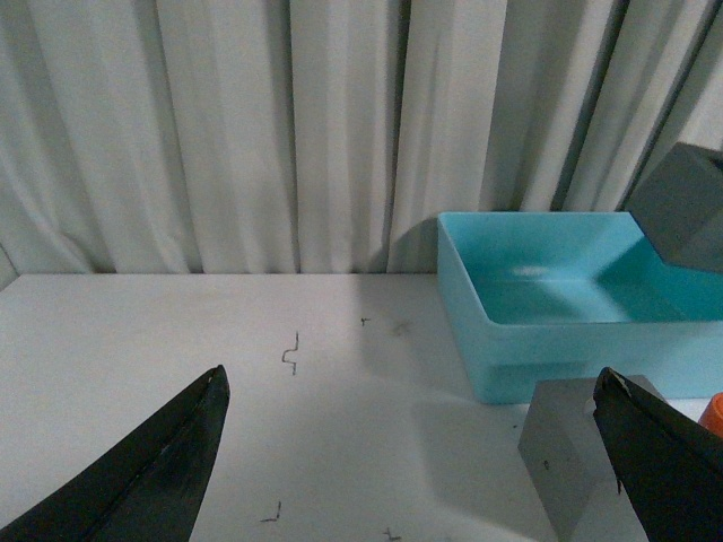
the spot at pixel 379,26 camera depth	0.460 m
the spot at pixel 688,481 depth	0.074 m
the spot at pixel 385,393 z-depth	0.450 m
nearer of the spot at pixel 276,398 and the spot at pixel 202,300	the spot at pixel 276,398
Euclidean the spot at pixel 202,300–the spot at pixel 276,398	0.203 m
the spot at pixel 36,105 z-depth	0.504 m
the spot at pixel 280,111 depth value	0.510 m
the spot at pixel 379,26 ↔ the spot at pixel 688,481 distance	0.485 m
